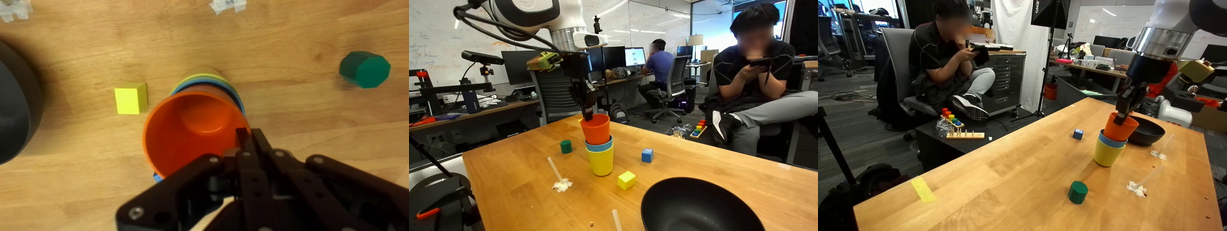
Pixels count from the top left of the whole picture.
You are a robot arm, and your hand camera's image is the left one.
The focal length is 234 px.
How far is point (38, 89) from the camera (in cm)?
28.3
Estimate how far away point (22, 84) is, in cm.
25.2
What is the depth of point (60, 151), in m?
0.36
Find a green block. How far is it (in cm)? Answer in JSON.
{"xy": [365, 70], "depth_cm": 26.9}
